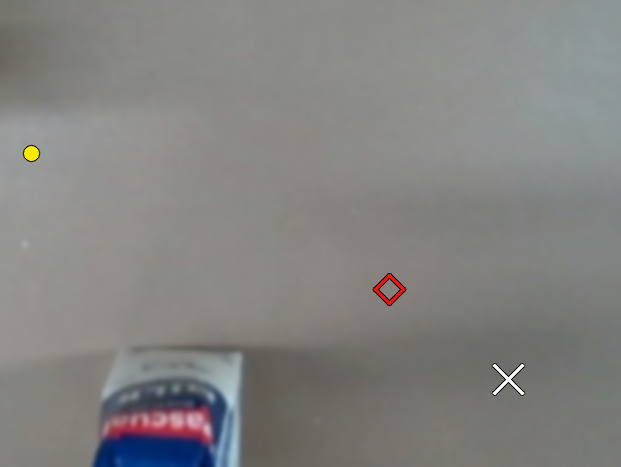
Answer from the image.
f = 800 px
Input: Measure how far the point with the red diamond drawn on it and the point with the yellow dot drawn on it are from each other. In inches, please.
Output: approx. 9 in
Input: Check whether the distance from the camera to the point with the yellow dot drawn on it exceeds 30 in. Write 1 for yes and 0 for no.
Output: 0
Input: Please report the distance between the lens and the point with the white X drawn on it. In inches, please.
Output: approx. 20 in
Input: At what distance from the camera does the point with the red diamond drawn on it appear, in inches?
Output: approx. 19 in
